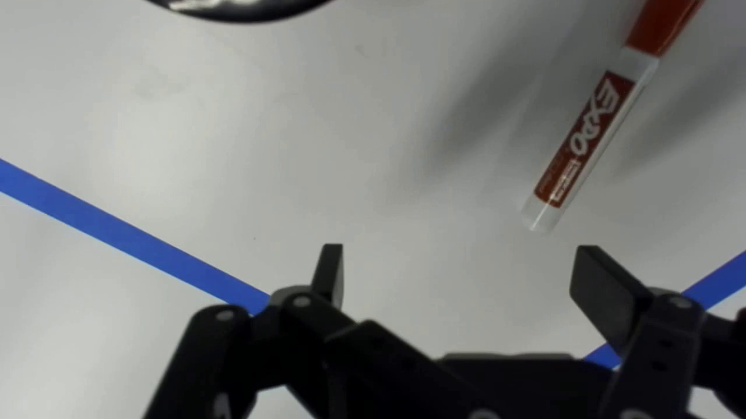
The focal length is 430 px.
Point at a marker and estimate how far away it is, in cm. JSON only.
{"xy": [625, 88], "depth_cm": 19.1}
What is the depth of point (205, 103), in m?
0.210
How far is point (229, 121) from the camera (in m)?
0.214
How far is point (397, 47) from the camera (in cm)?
18.9
